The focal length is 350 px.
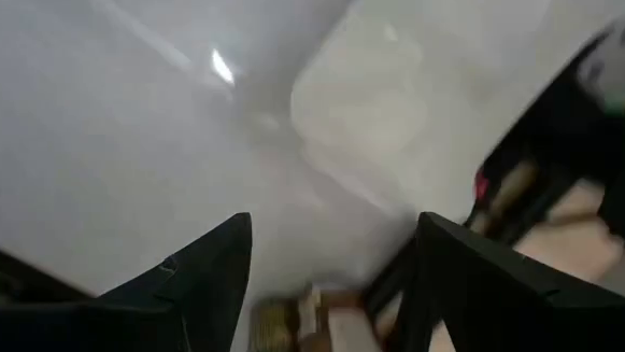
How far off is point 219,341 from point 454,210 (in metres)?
0.271

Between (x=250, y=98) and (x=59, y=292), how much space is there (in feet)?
0.843

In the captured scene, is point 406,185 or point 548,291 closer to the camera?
point 548,291

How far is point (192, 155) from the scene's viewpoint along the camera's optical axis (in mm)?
285

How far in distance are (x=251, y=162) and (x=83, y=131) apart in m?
0.134

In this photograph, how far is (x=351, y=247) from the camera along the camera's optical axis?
320mm

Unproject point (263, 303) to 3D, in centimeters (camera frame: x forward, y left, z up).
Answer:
(33.6, 4.7, -12.1)

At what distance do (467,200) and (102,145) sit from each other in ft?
1.004

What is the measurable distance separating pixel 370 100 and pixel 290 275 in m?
0.174

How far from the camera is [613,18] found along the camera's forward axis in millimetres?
259

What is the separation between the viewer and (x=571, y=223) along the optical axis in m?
0.316

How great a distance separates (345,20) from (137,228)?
0.244 metres

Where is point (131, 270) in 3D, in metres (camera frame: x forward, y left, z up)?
(0.320, 0.166, -0.087)

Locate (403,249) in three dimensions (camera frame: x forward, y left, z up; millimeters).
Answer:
(318, -83, -66)

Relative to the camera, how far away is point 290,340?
0.276 meters

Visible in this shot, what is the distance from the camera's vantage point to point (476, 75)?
0.268m

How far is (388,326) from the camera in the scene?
33.2 cm

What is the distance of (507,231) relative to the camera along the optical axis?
30.7 cm

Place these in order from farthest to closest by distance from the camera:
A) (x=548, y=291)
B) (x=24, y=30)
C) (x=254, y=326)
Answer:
(x=254, y=326) → (x=24, y=30) → (x=548, y=291)

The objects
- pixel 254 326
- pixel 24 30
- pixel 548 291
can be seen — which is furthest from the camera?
pixel 254 326

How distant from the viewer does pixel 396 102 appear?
0.896 ft

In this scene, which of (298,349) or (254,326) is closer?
(298,349)

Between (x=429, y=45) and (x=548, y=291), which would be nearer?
(x=548, y=291)
